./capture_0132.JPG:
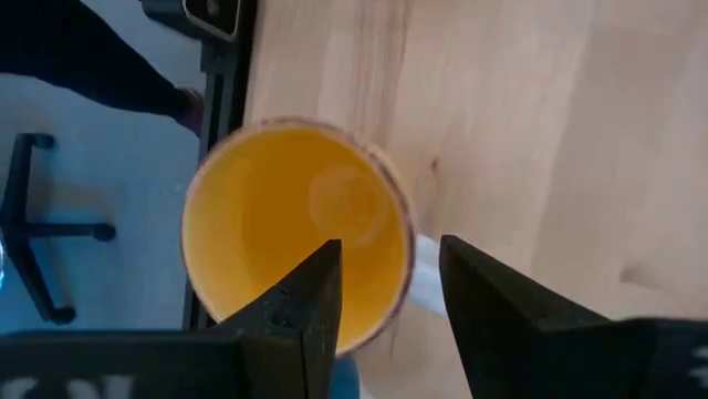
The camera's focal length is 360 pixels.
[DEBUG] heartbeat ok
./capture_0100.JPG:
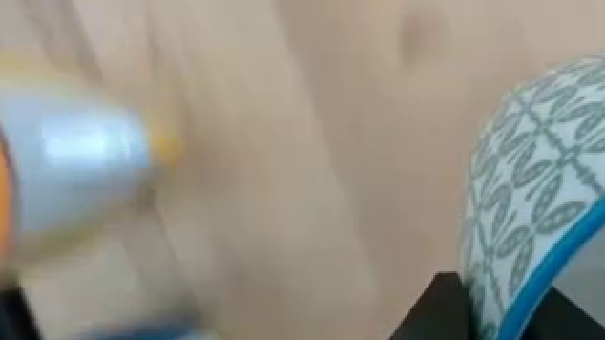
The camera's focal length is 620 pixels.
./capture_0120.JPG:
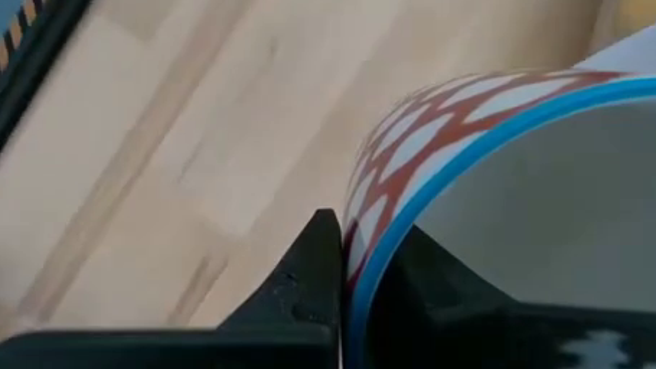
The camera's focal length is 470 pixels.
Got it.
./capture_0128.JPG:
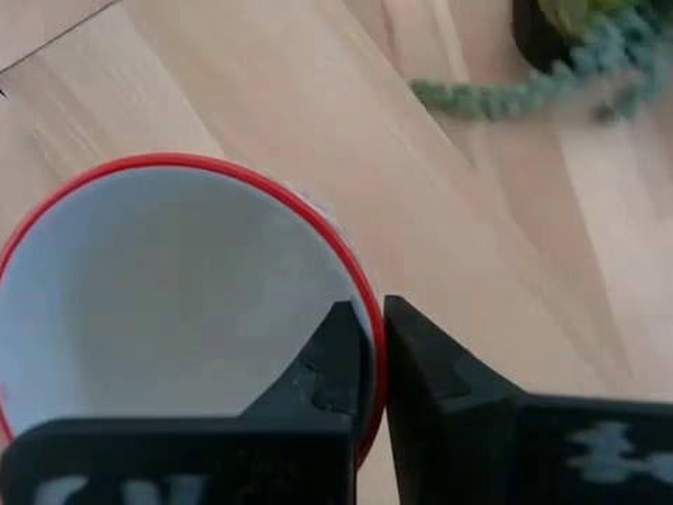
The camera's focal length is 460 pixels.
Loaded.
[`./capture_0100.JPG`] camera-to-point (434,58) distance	26.5 cm
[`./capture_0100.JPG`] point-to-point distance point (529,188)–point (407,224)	18.9 cm
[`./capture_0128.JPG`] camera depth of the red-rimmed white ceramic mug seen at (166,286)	11.0 cm
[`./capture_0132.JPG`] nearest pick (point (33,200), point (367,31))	point (367,31)
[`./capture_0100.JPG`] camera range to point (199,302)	31.9 cm
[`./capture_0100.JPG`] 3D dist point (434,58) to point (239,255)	13.2 cm
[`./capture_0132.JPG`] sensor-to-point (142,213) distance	121.3 cm
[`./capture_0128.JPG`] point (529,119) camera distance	32.1 cm
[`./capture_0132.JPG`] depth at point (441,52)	20.8 cm
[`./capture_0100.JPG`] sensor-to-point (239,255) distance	30.8 cm
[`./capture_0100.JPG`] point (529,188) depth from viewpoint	8.9 cm
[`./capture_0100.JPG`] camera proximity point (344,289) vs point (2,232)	point (2,232)
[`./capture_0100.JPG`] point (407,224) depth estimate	27.7 cm
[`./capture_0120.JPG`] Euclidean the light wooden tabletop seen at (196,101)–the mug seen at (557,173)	27.9 cm
